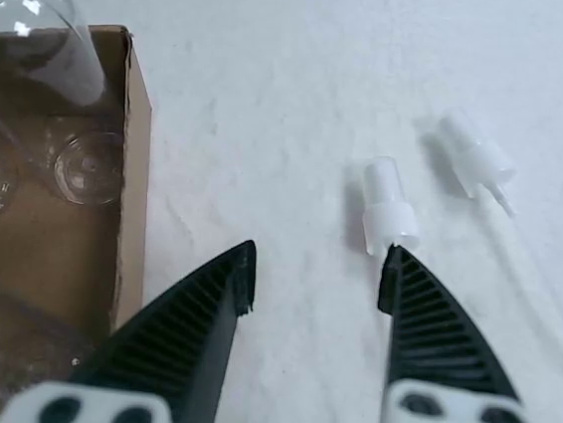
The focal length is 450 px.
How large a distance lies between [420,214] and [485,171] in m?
0.034

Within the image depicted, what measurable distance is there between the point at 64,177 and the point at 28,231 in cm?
2.8

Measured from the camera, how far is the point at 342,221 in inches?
8.07

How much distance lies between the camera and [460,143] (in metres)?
0.211

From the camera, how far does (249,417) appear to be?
6.51 inches

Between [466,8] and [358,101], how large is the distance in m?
0.106

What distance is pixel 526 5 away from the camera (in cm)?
28.1

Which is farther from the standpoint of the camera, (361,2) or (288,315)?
(361,2)

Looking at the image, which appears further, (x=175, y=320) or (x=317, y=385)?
(x=317, y=385)

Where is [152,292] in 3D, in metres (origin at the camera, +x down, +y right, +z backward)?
(0.033, -0.053, -0.186)

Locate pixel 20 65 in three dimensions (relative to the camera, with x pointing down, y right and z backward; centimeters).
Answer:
(-4.3, -7.7, -13.2)

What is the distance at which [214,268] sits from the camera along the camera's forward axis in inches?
4.84

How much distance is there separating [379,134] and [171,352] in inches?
6.70

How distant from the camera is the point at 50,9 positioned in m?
0.130

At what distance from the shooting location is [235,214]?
0.670 ft

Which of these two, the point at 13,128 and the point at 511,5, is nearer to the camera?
the point at 13,128

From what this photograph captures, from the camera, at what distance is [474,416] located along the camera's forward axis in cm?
7.5

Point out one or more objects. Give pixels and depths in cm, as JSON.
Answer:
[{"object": "white worktop", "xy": [285, 88], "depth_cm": 24.1}]
